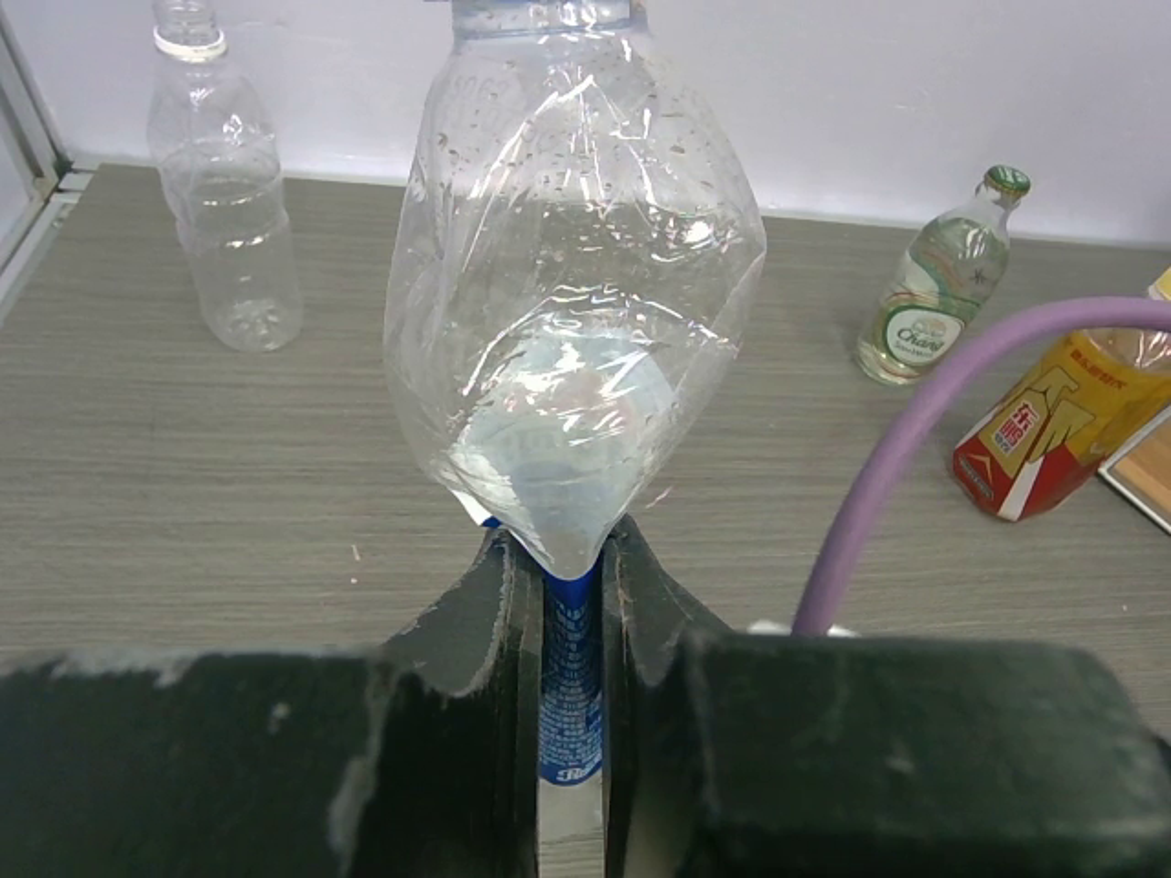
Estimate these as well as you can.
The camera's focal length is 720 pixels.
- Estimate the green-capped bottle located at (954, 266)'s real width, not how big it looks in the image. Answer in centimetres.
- 6.2 cm
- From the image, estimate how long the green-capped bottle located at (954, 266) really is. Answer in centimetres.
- 16.6 cm
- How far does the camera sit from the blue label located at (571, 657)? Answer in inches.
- 4.7 in
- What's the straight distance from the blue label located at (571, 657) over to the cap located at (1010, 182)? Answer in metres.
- 0.458 m
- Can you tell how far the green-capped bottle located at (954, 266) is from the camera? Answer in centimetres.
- 47.0 cm
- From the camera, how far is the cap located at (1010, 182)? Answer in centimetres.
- 43.9 cm
